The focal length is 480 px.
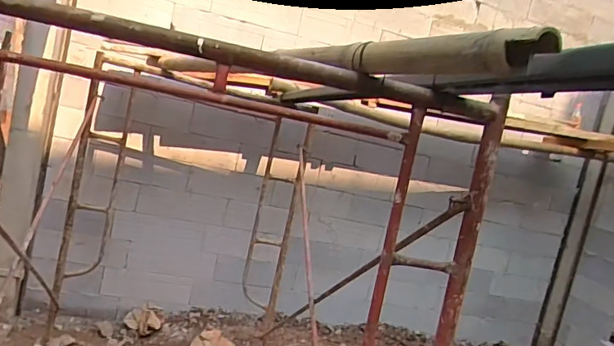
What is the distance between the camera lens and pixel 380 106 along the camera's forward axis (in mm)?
2890

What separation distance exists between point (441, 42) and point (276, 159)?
223.9cm

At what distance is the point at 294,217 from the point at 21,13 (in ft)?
7.051

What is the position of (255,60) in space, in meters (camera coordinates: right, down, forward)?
(-0.102, -0.221, 0.936)

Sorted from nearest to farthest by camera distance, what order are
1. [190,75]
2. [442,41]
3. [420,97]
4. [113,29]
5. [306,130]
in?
[442,41], [113,29], [420,97], [190,75], [306,130]

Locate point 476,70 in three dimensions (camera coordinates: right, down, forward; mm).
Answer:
(257, -156, 723)

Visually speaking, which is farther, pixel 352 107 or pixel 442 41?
pixel 352 107

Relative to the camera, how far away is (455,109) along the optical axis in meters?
1.027

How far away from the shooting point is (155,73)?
2687 mm

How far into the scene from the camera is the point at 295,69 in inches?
36.92

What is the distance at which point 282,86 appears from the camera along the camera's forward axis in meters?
2.705

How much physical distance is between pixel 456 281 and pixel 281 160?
1.944 m

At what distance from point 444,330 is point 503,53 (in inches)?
26.88

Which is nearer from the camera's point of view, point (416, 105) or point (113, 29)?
point (113, 29)

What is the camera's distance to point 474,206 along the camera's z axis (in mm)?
1050

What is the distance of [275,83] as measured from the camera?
106.60 inches

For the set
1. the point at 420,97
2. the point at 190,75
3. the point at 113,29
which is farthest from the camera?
the point at 190,75

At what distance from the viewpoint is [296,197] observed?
9.161 feet

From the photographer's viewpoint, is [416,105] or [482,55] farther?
[416,105]

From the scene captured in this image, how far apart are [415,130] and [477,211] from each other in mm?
227

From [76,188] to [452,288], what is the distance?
2.268 m

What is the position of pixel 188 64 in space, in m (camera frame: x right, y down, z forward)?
(-0.649, -0.591, 2.602)

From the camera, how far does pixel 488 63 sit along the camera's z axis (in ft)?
2.251
